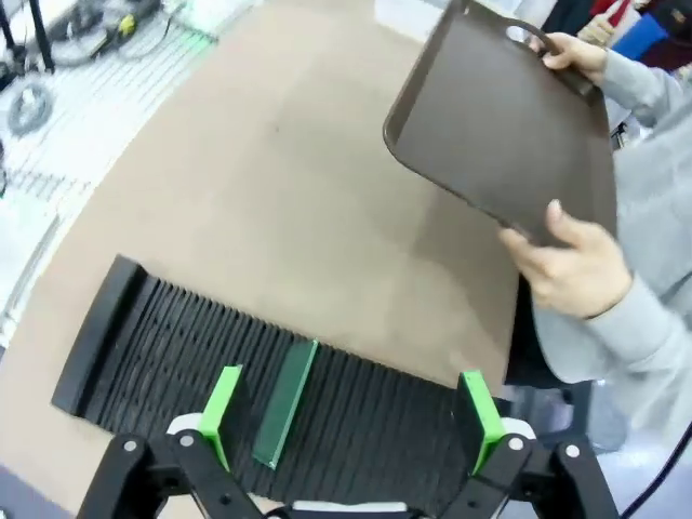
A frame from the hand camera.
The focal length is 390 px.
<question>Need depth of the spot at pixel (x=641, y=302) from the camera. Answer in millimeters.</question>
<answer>297 mm, roughly.</answer>
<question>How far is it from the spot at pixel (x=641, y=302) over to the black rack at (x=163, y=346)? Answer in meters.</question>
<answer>About 0.482 m, straight-line.</answer>
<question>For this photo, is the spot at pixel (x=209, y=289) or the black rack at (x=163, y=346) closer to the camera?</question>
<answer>It looks like the black rack at (x=163, y=346) is nearer.</answer>
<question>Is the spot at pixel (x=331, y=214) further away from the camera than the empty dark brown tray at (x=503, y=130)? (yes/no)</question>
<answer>yes</answer>
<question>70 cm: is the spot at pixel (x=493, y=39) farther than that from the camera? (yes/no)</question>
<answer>no</answer>
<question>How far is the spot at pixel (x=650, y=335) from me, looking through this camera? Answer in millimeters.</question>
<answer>That's 301 mm.</answer>
